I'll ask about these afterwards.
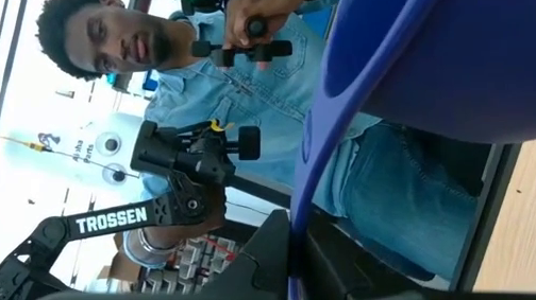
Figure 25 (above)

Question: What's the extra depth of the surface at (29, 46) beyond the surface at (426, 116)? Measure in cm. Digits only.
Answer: 193.0

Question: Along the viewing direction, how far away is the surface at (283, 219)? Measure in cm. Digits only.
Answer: 9.6

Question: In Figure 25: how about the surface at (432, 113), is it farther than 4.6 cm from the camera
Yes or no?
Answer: yes

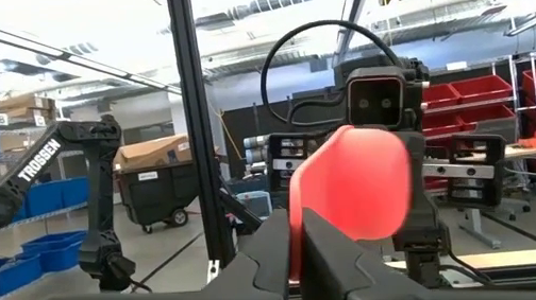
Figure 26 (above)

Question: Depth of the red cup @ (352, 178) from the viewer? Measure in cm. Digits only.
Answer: 16.0

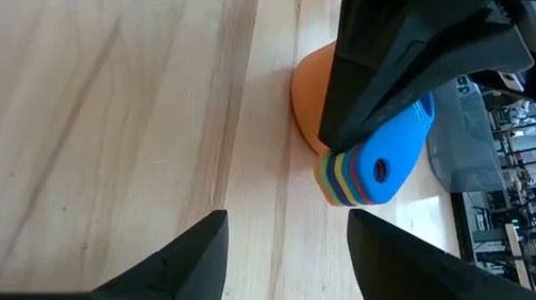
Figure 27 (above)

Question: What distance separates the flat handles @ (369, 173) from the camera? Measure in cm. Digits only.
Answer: 13.7

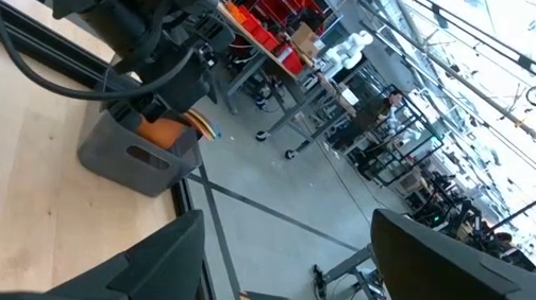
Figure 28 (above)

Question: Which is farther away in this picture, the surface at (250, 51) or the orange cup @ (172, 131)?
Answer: surface at (250, 51)

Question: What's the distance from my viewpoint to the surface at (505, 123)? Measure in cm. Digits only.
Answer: 440.6

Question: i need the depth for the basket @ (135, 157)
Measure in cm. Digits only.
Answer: 40.4

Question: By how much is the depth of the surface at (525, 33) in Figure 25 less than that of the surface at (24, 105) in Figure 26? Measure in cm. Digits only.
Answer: 305.9

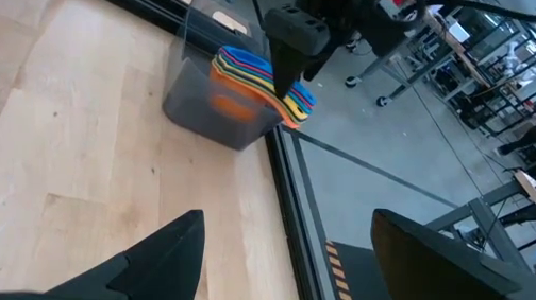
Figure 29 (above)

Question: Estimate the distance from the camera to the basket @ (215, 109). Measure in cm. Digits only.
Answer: 38.4

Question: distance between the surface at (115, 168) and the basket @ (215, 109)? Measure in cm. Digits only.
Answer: 12.7

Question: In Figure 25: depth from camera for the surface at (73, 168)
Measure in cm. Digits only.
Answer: 206.1

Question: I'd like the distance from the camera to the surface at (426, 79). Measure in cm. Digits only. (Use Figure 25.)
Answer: 7.6

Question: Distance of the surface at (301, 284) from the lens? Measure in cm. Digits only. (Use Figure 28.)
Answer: 236.4

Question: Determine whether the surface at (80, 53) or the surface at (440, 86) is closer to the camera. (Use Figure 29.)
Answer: surface at (80, 53)

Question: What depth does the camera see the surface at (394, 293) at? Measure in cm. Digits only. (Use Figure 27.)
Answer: 7.7

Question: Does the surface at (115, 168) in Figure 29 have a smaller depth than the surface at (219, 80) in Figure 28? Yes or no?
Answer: yes

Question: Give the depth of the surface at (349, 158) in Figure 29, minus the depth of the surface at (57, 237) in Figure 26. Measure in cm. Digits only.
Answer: -63.8

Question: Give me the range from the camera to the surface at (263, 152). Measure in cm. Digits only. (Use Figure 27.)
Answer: 18.8

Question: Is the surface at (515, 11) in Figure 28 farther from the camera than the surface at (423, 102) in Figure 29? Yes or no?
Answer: no

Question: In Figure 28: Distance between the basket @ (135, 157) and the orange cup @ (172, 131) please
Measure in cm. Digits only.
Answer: 6.7

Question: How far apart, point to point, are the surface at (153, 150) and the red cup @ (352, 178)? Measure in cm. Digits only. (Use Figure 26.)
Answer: 404.1

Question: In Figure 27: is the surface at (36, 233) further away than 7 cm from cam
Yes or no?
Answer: yes

